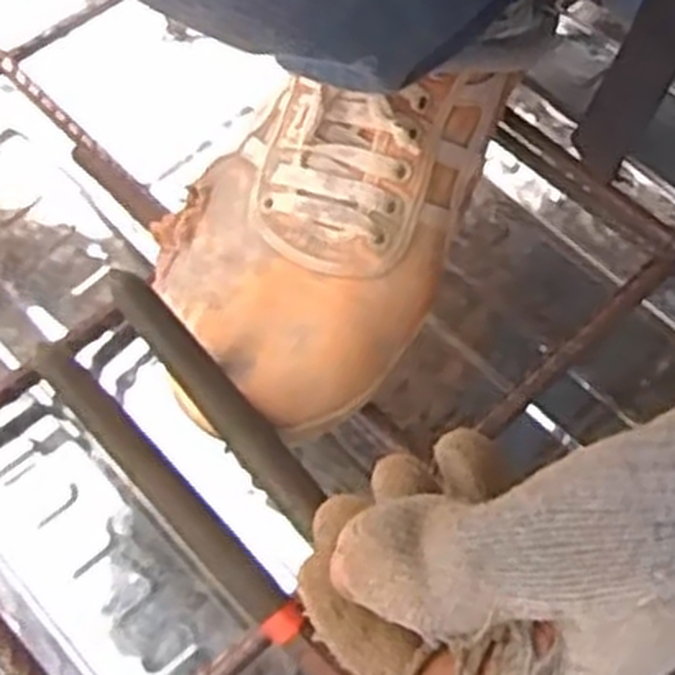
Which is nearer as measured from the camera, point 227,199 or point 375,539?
point 375,539

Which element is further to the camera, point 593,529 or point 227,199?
point 227,199

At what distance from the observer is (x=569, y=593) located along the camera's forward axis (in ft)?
0.907

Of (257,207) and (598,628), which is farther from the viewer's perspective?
(257,207)

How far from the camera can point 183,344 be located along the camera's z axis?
0.359 metres

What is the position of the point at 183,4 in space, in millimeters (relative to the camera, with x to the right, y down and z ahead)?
(-41, -89, 283)

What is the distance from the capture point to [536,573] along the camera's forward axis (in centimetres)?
27.9

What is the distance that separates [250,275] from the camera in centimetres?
38.6

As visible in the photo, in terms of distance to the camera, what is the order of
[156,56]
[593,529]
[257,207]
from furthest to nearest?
[156,56] > [257,207] > [593,529]

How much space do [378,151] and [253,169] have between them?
5.8 cm

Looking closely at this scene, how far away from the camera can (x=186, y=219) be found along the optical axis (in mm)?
412

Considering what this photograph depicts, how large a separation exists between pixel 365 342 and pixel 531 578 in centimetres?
12.4

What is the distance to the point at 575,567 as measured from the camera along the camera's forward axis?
0.274 m

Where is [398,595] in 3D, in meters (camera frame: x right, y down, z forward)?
(0.017, 0.070, 0.290)

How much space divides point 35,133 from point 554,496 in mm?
364

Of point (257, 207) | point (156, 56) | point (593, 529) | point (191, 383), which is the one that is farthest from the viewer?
point (156, 56)

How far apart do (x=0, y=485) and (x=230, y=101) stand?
0.288m

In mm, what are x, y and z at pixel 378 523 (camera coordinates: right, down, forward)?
(12, 52, 297)

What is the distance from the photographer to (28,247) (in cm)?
49.8

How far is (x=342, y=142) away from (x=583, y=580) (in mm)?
189

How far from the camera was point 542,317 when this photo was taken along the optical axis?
0.519 metres

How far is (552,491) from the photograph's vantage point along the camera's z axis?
0.925 feet

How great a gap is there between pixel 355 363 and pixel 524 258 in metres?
0.187
